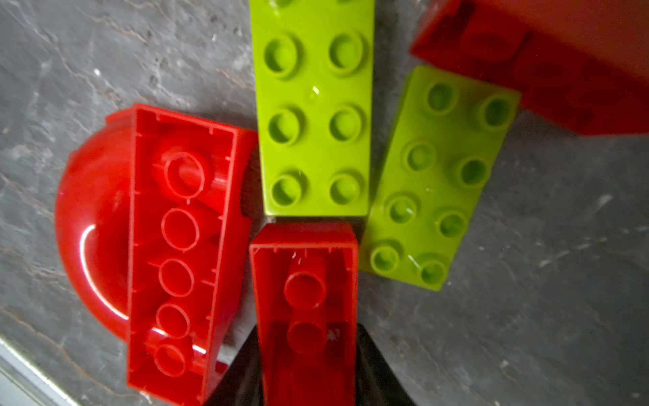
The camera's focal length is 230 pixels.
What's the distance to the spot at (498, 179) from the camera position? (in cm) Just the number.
8.0
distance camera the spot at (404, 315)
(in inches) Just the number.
3.7
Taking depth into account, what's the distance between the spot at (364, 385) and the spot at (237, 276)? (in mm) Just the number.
54
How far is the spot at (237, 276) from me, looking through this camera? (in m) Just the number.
0.082
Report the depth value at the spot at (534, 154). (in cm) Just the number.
7.7
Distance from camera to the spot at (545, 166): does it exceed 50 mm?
Yes.
